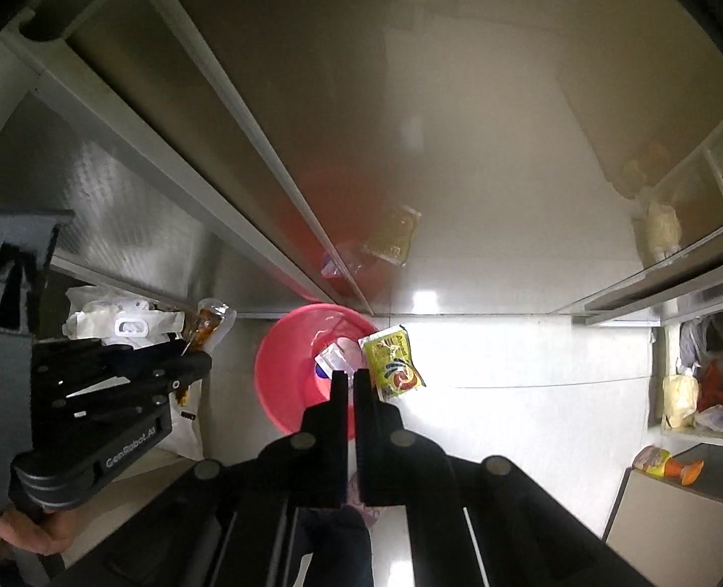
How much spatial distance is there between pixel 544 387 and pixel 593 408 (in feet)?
0.572

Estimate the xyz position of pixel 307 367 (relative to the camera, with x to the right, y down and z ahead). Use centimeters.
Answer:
(-11.6, 15.9, 64.1)

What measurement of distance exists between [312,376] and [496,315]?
0.438m

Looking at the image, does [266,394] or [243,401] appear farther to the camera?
[243,401]

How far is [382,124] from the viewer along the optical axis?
0.123m

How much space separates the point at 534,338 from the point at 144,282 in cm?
79.4

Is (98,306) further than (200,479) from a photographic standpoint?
Yes

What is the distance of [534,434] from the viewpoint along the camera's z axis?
58.4cm

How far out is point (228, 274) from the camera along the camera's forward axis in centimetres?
37.3

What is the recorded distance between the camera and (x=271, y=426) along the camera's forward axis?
66.9cm

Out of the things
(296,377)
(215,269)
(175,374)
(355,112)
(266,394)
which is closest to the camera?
(355,112)

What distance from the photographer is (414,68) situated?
0.089 metres

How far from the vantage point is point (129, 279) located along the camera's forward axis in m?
0.386

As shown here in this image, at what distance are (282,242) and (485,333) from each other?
541 millimetres

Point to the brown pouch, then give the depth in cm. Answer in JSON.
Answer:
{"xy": [206, 325], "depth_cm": 17.7}

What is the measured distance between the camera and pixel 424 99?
0.105m

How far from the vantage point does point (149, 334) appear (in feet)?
1.724

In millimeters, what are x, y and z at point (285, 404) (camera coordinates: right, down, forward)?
(-131, 193, 501)
